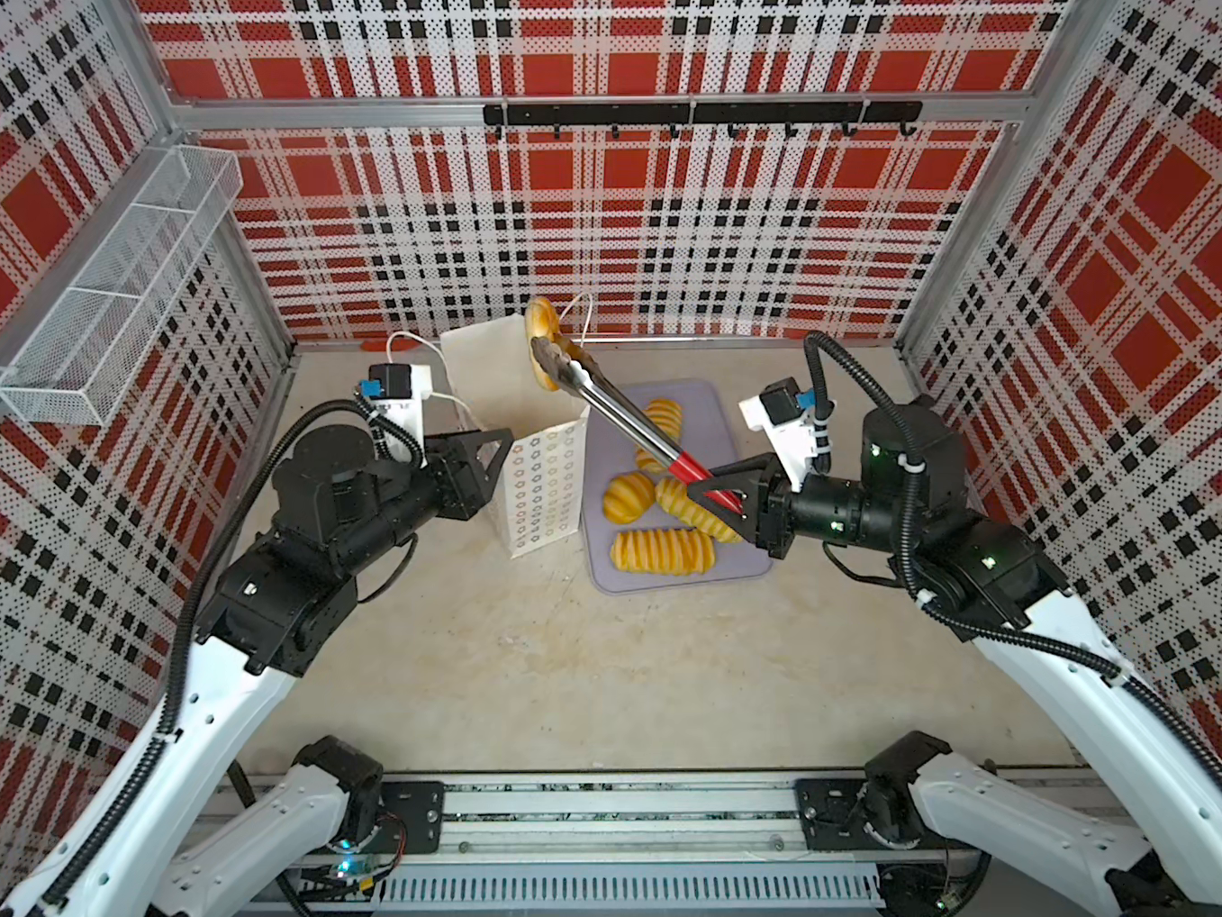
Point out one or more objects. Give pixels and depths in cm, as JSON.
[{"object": "aluminium base rail", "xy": [502, 843], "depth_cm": 74.1}, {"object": "round striped bun", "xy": [628, 494], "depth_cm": 97.5}, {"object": "white wire mesh basket", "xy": [78, 363], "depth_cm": 69.6}, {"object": "bottom ridged bread loaf", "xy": [639, 551], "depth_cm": 91.9}]
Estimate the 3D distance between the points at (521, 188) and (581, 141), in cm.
12.2
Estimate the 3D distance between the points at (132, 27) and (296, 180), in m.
0.26
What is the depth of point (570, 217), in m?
1.08
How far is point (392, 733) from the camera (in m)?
0.81
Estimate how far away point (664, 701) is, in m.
0.84
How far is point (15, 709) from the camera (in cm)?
66.9
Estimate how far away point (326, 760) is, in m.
0.66
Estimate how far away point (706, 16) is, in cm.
83.8
